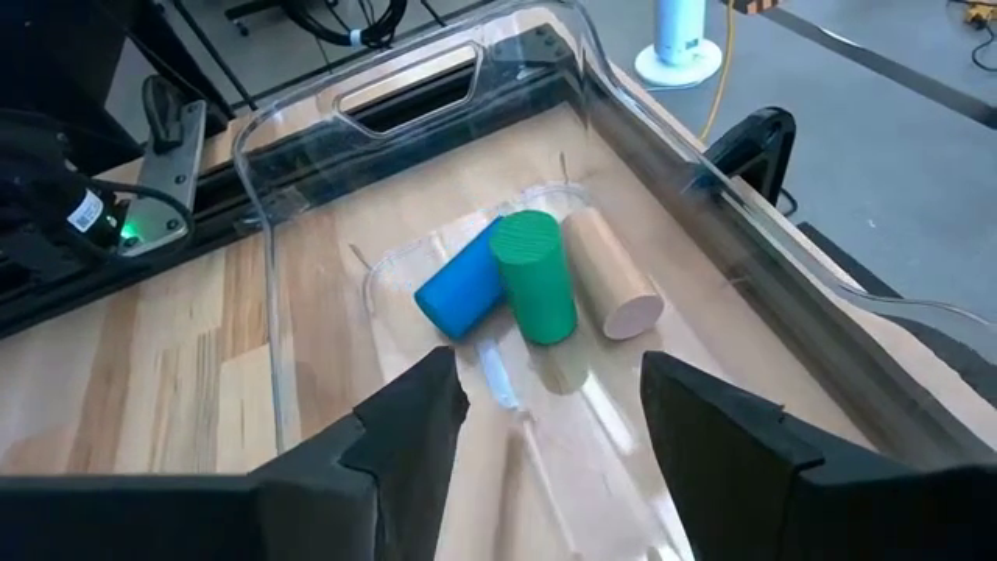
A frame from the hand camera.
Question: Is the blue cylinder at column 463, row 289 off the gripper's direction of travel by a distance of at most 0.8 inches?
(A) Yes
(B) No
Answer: B

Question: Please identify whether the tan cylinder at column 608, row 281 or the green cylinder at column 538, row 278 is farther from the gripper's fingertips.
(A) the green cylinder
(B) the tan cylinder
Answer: B

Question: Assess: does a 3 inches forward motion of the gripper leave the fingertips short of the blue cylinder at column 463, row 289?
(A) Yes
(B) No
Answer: A

